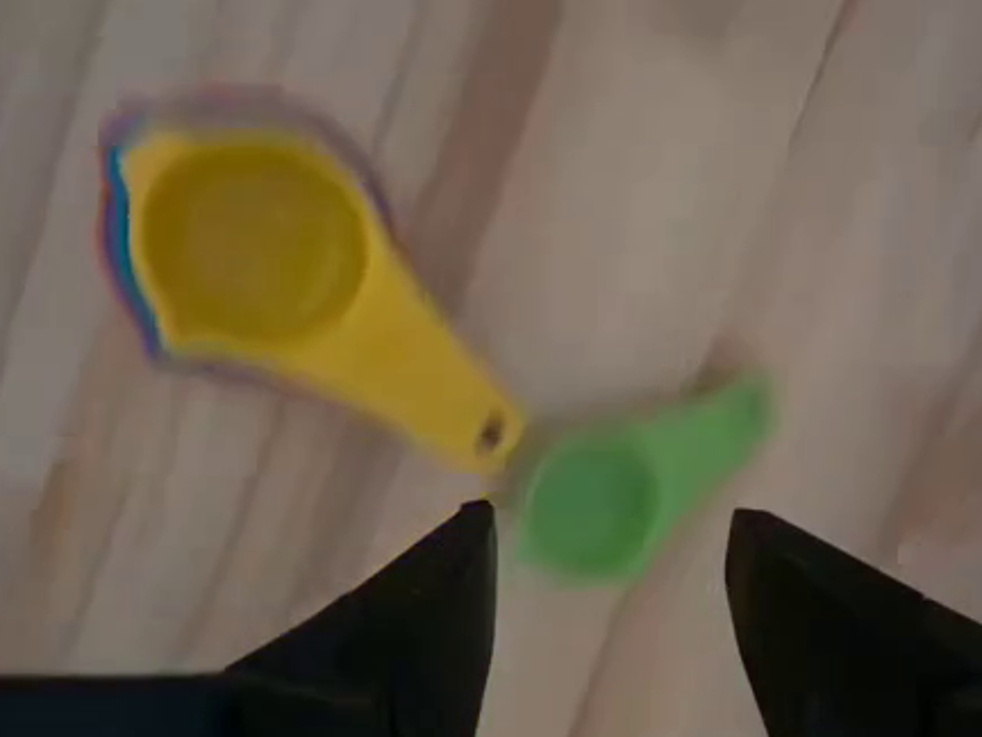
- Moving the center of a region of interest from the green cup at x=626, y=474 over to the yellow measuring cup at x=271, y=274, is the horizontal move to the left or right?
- left
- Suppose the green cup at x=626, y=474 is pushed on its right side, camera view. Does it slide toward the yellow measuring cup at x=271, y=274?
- yes
